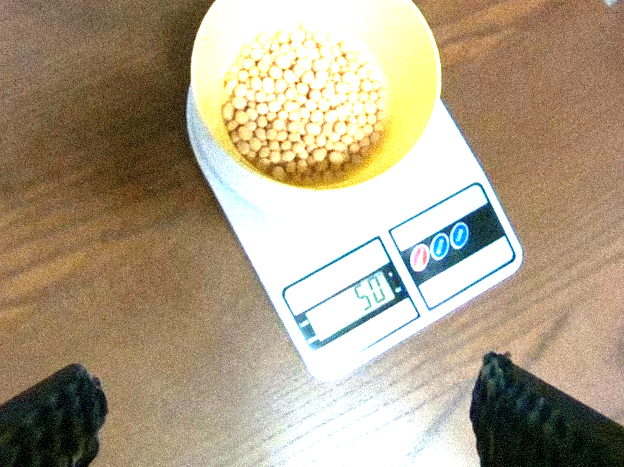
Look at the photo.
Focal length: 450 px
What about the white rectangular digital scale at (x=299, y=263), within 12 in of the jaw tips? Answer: yes
